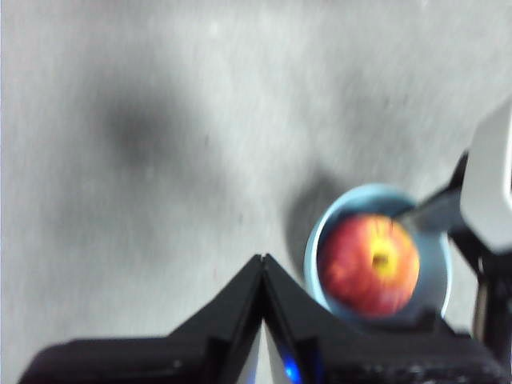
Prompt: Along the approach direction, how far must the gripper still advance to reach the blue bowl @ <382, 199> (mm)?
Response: 157 millimetres

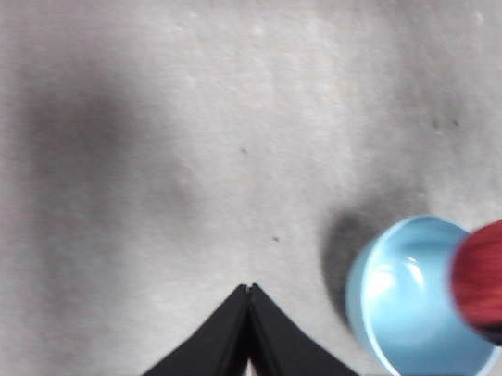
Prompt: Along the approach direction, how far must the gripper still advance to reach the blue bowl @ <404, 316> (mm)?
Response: 174 millimetres

